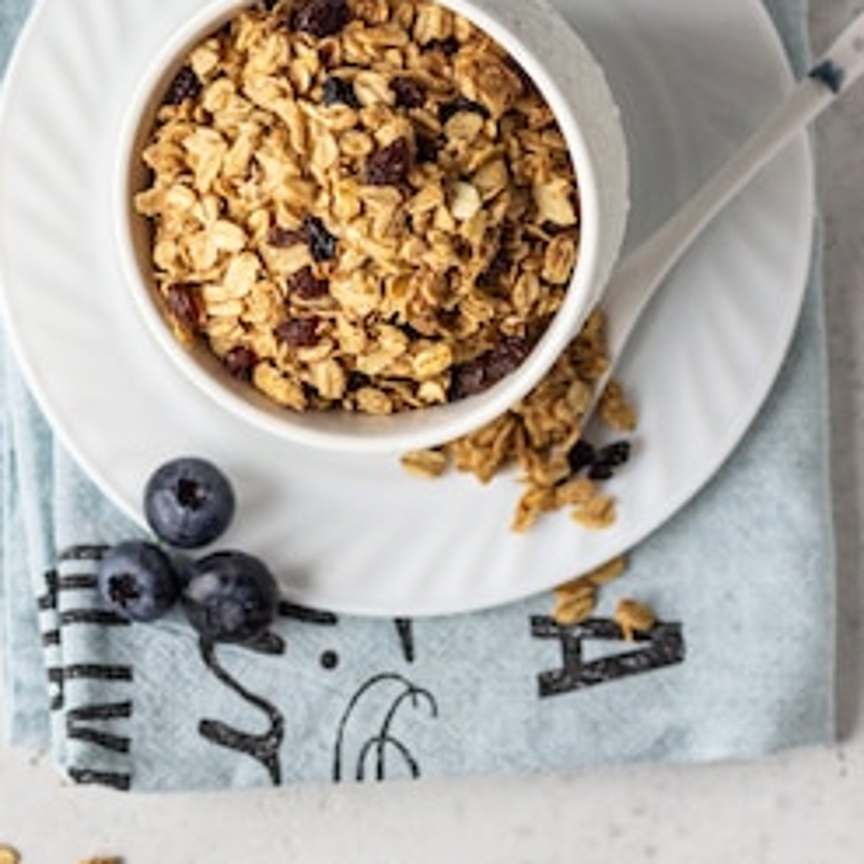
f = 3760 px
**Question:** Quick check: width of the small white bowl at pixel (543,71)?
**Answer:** 0.093 m

